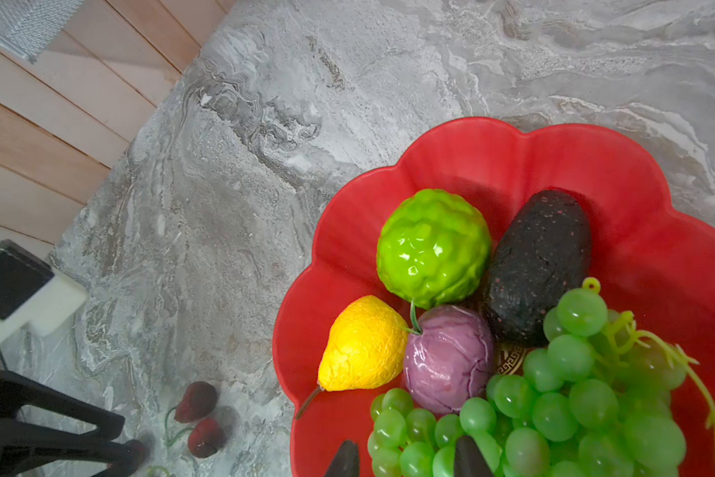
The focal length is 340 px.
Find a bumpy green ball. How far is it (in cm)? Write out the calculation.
Location: (434, 248)
Opposite edges: (405, 300), (463, 199)
Apparent size = √((463 − 405)² + (300 − 199)²) = 116 px
Real size ≈ 6.4 cm
Depth = focal length × real size / apparent size = 340 × 6.4 / 116 = 18.8 cm
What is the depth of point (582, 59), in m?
0.275
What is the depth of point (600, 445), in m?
0.130
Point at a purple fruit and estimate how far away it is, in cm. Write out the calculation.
Location: (447, 368)
Opposite edges: (405, 352), (493, 370)
Apparent size = √((493 − 405)² + (370 − 352)²) = 90 px
Real size ≈ 4.8 cm
Depth = focal length × real size / apparent size = 340 × 4.8 / 90 = 18.1 cm
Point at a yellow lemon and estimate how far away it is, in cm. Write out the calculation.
Location: (363, 351)
Opposite edges: (323, 353), (389, 381)
Apparent size = √((389 − 323)² + (381 − 353)²) = 72 px
Real size ≈ 4.4 cm
Depth = focal length × real size / apparent size = 340 × 4.4 / 72 = 20.8 cm
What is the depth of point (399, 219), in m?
0.197
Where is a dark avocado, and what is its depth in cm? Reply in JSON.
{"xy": [538, 267], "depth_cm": 17.5}
